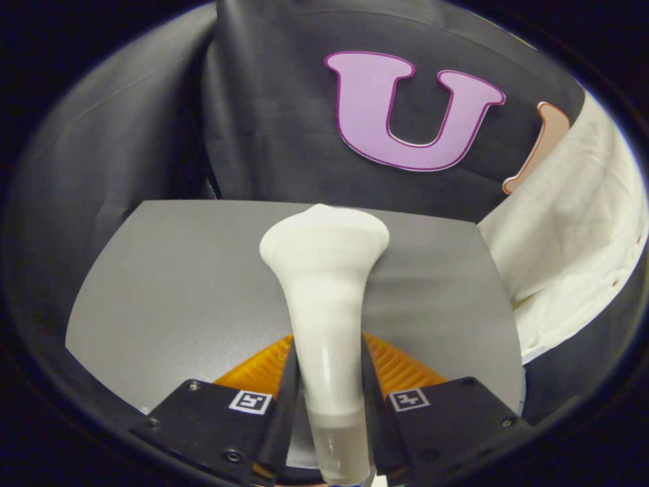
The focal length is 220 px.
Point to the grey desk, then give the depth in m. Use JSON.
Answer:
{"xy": [180, 285], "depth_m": 0.184}

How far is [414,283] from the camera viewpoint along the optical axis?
190 mm

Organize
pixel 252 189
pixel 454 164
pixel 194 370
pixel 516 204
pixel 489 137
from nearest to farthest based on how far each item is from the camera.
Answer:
pixel 194 370, pixel 516 204, pixel 489 137, pixel 454 164, pixel 252 189

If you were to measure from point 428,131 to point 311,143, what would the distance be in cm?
24.8

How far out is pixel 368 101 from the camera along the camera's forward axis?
33.0cm

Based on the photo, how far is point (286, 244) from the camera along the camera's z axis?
0.579 feet

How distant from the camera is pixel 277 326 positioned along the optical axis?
0.533ft

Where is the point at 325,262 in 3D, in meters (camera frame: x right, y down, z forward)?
(0.001, 0.016, 0.159)

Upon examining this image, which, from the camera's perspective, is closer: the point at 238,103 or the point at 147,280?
the point at 147,280

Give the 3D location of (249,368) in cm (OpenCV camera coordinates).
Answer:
(-3.9, 7.2, 9.2)

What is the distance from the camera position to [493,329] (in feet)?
0.499

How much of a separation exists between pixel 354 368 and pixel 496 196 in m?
0.550

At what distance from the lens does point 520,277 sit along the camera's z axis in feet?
0.518

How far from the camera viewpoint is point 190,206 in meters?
0.273

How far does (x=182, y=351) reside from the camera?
13.7cm

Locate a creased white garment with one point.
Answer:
(571, 243)

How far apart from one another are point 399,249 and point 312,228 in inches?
3.82

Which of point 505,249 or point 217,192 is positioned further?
point 217,192

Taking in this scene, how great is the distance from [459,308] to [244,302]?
19.6 cm

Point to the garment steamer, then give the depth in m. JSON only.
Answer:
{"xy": [324, 297], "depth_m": 0.141}

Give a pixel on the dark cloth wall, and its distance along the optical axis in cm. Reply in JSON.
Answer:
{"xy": [274, 122], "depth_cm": 39.3}
